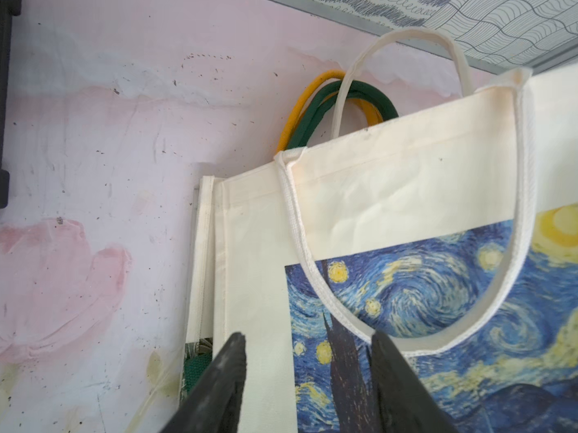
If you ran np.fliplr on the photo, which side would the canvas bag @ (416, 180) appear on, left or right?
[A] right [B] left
B
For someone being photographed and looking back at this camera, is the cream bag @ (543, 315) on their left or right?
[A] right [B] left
B
